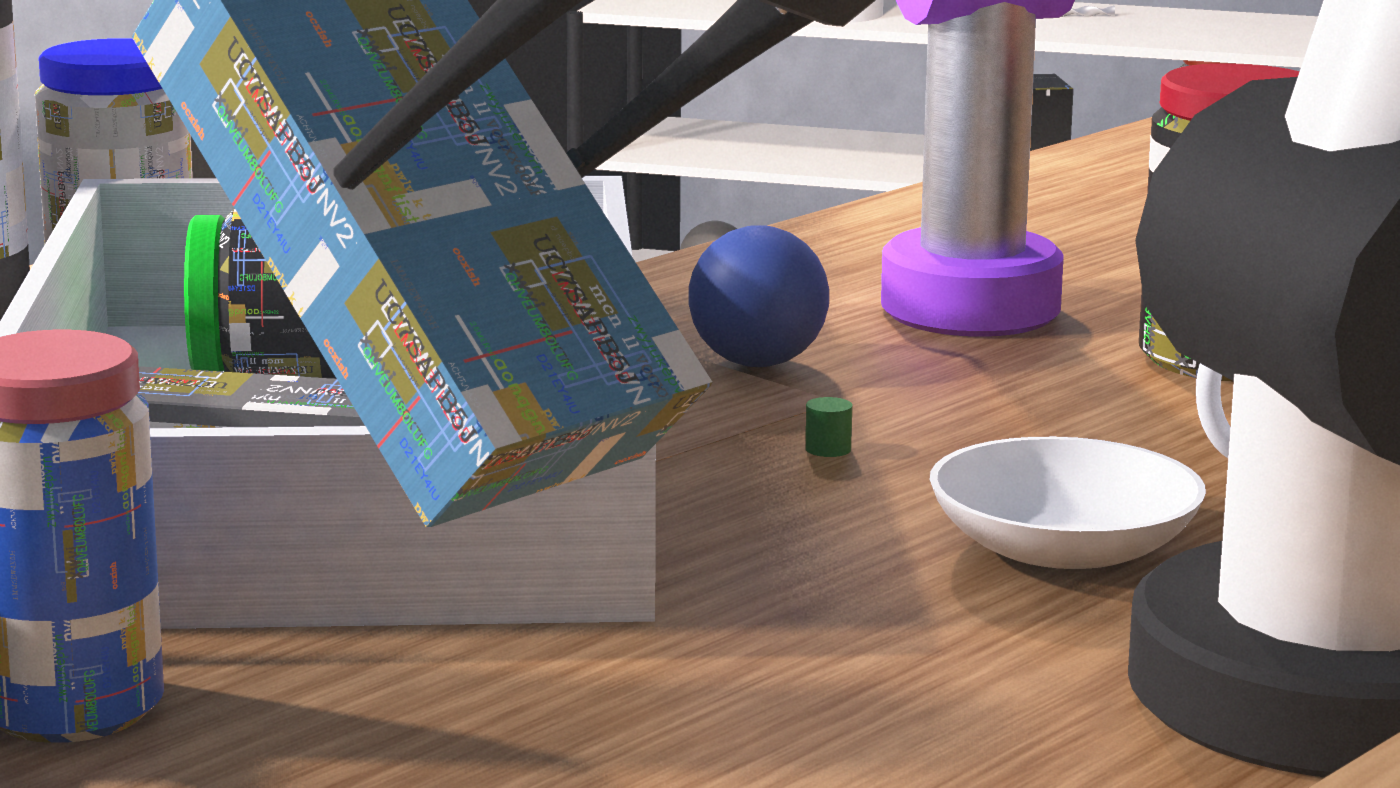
Depth check: is the jar at x=75, y=539 in front of the cylinder at x=828, y=427 from the camera's point of view? True or false?
Answer: True.
How far off is the ball at x=758, y=296 from whoever took this picture?
Answer: Approximately 1.33 meters.
Tell me if the spot at pixel x=295, y=359 is nearer to the camera than 2 meters. True or false?
Answer: True.
